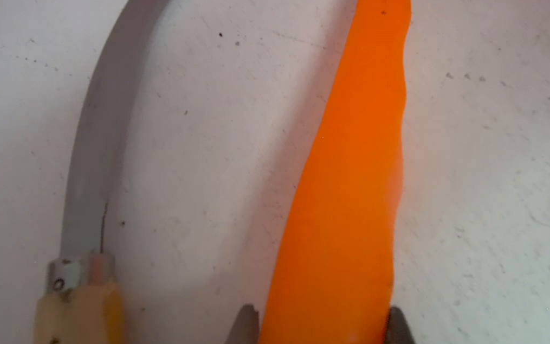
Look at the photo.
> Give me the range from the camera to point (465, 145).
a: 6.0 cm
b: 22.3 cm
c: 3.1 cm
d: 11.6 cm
d
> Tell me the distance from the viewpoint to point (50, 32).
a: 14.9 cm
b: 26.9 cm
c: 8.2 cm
a
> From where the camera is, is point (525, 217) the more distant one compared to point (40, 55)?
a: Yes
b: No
b
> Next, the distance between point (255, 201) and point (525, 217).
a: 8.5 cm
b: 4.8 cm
a
